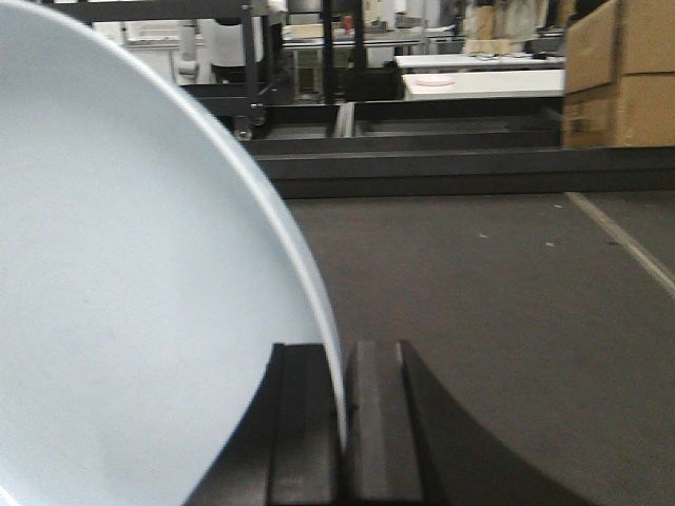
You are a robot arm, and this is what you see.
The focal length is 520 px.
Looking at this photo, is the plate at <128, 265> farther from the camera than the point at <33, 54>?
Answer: Yes
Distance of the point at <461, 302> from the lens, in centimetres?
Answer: 67.2 cm
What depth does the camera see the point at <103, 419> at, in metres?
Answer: 0.155 m
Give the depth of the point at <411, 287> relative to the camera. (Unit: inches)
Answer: 27.9 in
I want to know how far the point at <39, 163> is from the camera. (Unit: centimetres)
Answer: 15.8 cm
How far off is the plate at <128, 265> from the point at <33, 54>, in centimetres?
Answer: 6.2 cm
